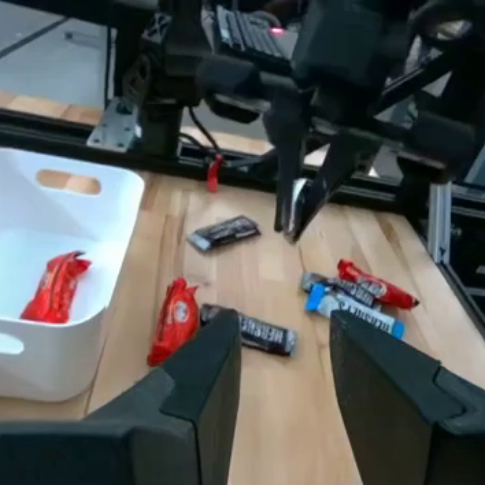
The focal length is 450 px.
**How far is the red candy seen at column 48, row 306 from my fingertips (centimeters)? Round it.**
27 cm.

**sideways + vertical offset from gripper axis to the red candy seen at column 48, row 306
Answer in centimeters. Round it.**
16 cm to the left; 9 cm down.

